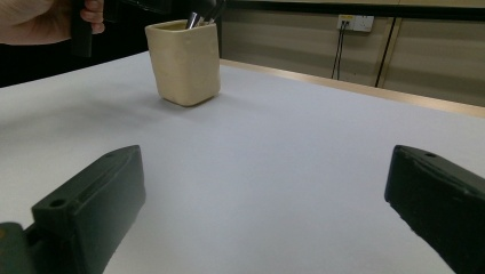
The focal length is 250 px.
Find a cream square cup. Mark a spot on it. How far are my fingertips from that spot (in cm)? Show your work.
Where the fingertips would meet: at (261, 151), depth ≈ 11.2 cm
Cream square cup: at (182, 48), depth ≈ 32.1 cm
Ahead = object depth − fingertip depth = 32.1 − 11.2 = 20.9 cm
Right of the fingertips ≈ -8.6 cm
Down from the fingertips ≈ -12.1 cm
Distance = √(ahead² + right² + down²) = √(20.9² + (-8.6)² + (-12.1)²) = 25.6 cm
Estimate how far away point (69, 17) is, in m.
0.33
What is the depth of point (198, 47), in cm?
33.6
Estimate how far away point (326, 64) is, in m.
1.46
